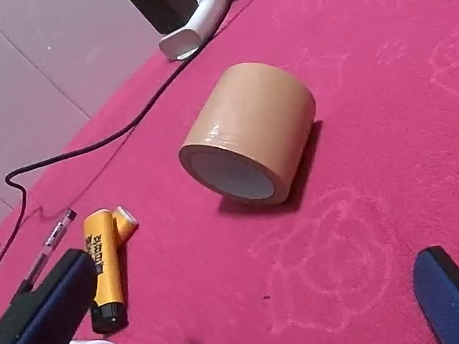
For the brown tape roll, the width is 4.8 cm.
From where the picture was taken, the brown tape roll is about 14.8 cm away.
